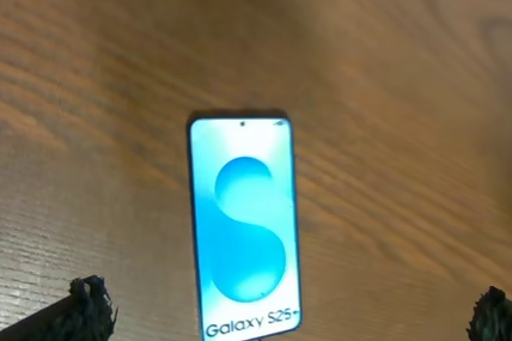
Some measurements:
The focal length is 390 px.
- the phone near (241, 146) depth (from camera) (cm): 27
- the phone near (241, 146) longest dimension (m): 0.16
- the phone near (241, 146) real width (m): 0.07
